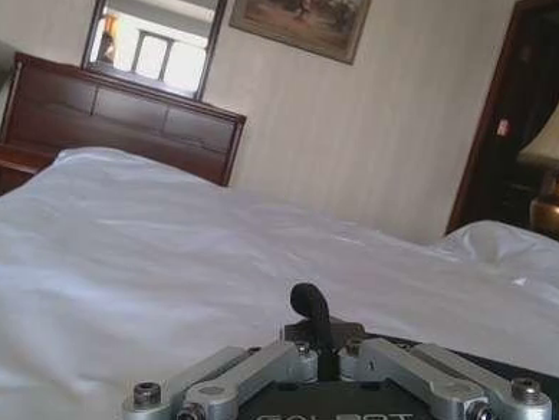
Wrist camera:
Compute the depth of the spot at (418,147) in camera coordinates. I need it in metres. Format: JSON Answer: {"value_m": 3.693}
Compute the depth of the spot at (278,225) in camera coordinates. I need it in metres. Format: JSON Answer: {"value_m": 0.994}
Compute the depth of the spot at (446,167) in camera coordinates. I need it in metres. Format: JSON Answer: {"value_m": 3.749}
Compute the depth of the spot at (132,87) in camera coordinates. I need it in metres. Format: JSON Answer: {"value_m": 2.843}
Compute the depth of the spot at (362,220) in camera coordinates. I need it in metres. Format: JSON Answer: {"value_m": 3.702}
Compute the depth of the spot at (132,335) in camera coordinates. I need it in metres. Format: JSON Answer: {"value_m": 0.353}
